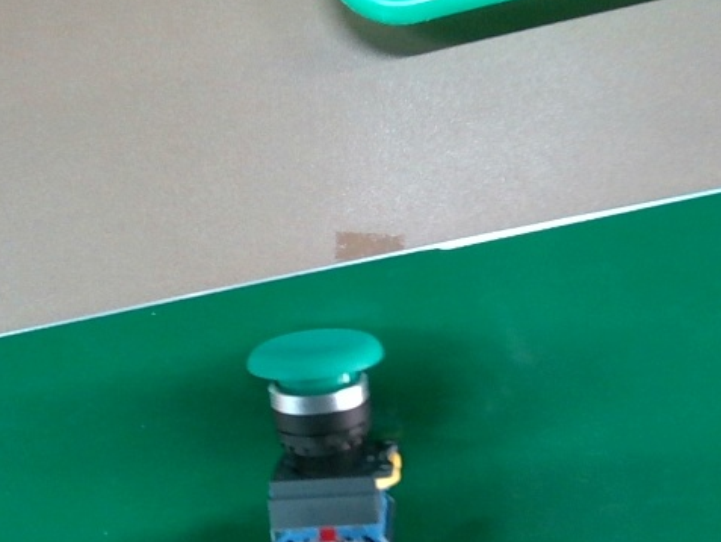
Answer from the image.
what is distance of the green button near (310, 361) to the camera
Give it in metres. 0.172 m.
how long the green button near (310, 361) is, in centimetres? 4.0 cm.
